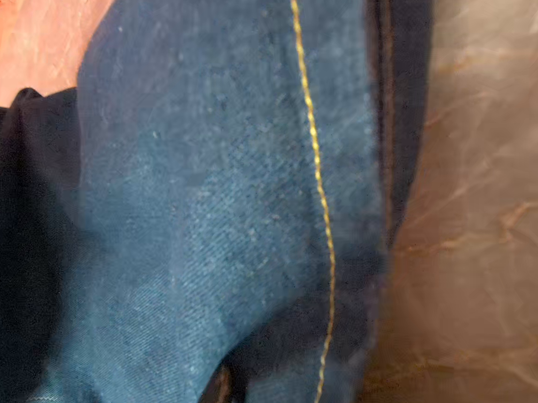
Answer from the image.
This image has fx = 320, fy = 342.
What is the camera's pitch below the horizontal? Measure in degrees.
49
